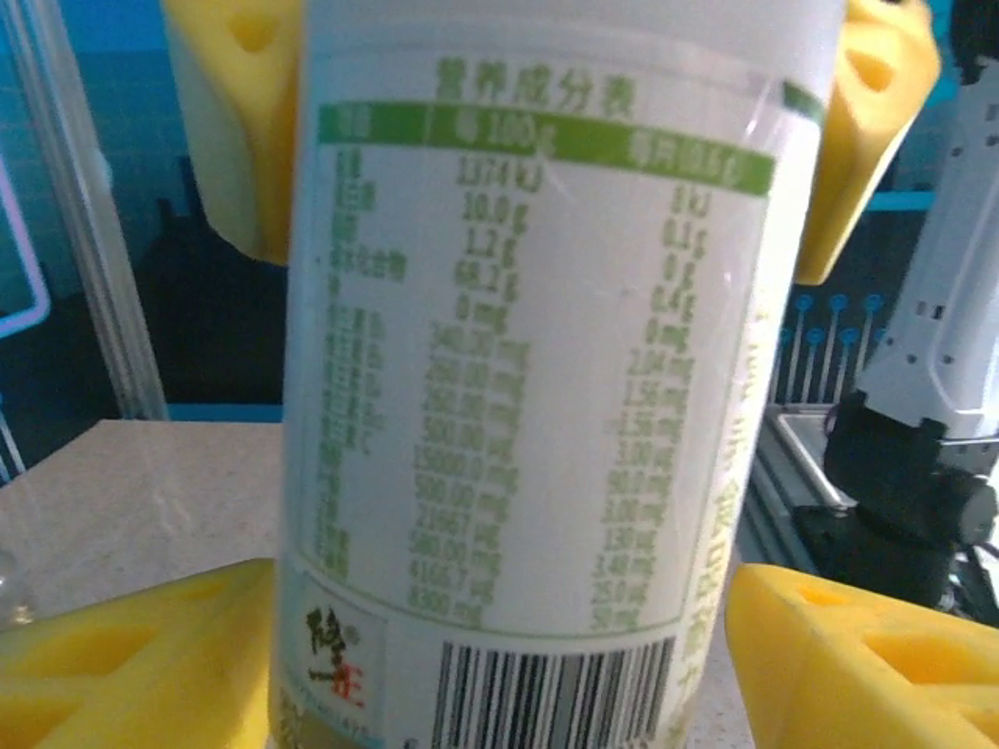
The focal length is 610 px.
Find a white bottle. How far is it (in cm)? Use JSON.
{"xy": [553, 191], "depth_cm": 4.3}
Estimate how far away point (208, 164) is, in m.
0.065
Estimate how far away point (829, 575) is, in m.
0.441
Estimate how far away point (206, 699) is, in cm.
7.0
